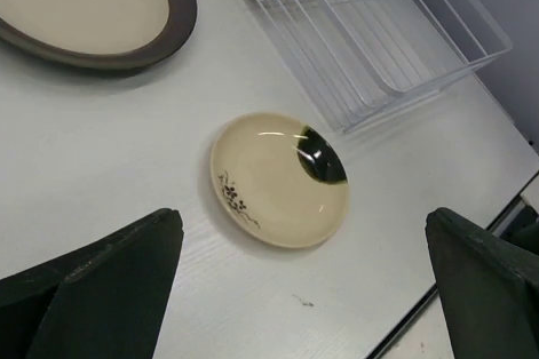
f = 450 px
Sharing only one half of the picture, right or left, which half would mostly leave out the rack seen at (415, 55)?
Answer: Left.
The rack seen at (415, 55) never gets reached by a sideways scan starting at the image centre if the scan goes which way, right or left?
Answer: Left.
